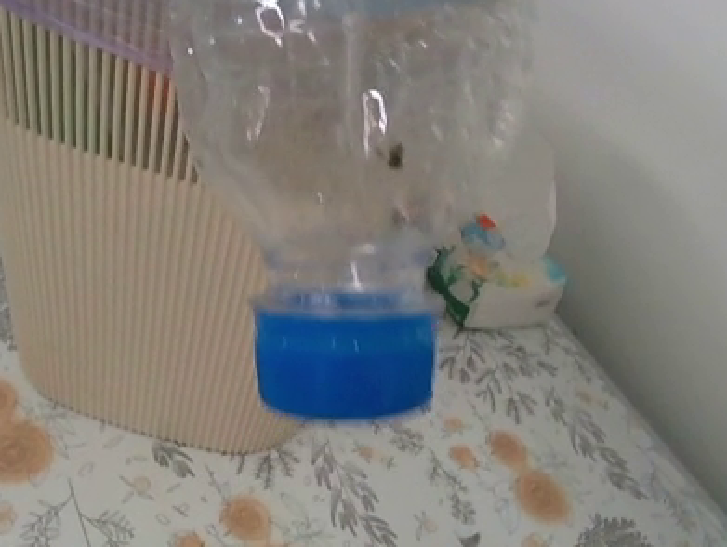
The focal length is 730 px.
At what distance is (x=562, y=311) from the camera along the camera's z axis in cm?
71.4

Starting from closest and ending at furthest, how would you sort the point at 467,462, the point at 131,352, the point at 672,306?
the point at 131,352
the point at 467,462
the point at 672,306

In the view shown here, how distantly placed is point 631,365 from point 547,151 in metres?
0.202

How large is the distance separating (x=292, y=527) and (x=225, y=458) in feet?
0.199

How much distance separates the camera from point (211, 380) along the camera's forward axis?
1.314 ft

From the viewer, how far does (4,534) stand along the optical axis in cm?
36.9

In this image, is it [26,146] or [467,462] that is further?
[467,462]

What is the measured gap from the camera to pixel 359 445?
19.12 inches

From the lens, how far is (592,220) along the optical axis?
2.226ft

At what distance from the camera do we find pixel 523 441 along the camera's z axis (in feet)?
1.744

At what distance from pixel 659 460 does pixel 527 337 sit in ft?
0.456

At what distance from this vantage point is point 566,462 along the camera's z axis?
52.7 cm

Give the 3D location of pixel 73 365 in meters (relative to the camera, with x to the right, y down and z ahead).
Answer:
(-0.168, 0.053, 0.412)

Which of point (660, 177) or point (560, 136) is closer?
point (660, 177)

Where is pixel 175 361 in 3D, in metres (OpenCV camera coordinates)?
(-0.103, 0.049, 0.394)

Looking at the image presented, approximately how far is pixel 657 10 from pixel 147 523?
540 mm

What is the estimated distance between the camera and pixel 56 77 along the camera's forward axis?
287 mm

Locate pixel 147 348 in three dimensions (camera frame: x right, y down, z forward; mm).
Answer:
(-118, 41, 390)

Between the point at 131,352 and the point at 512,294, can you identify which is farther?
the point at 512,294

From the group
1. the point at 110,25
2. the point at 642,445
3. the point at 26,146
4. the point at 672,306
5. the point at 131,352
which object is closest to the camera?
the point at 110,25

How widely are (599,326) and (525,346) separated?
0.103 metres

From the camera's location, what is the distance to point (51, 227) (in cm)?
34.3

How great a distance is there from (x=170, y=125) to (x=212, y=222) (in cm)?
5.0
